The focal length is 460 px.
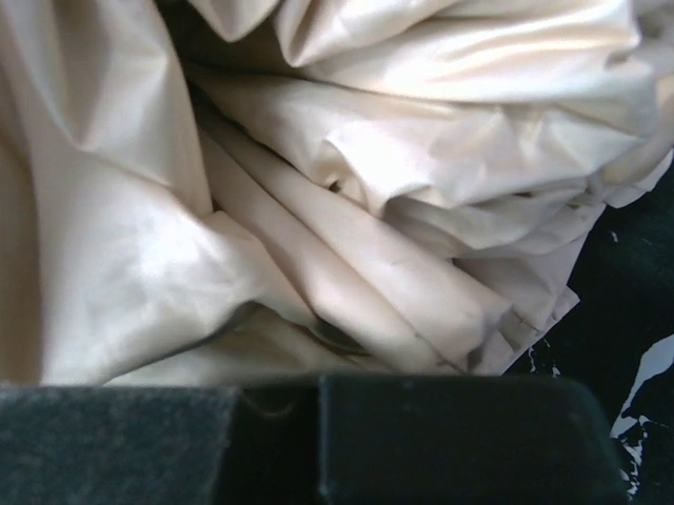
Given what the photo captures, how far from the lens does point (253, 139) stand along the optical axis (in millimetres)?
85

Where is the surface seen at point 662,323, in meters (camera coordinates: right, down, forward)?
(0.064, 0.014, 0.085)

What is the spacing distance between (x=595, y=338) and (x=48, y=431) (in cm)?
9.9

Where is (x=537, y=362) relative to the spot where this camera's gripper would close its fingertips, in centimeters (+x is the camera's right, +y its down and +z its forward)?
(4.9, 0.7, -4.3)

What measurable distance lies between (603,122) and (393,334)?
4.4cm

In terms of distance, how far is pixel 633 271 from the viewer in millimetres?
88

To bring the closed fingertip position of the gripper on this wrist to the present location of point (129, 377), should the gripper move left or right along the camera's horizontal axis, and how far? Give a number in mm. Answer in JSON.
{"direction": "left", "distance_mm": 32}

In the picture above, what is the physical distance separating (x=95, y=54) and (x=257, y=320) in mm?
46

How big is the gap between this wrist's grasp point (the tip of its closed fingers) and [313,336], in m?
0.072

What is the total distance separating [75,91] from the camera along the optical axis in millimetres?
66

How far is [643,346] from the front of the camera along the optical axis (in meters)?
0.088

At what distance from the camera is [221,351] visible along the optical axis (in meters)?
0.075

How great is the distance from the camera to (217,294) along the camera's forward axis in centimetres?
6.7

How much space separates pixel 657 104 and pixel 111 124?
8.0cm

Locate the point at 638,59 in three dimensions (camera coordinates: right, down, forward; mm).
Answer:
(42, -27, 62)

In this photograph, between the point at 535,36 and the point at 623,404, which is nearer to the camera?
the point at 535,36

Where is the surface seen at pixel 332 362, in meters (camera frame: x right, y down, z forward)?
(-0.001, 0.019, 0.077)

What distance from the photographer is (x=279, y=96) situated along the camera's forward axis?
0.078 meters

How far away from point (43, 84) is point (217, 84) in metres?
0.029

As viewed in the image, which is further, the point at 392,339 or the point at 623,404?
the point at 623,404

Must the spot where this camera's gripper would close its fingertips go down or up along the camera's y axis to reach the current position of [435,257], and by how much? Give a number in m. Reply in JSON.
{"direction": "up", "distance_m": 0.018}

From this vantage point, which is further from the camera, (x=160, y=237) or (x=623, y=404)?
(x=623, y=404)

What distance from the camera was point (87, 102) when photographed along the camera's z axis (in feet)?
0.217

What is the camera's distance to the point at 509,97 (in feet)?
0.208

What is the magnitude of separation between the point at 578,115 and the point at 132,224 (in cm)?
6.8
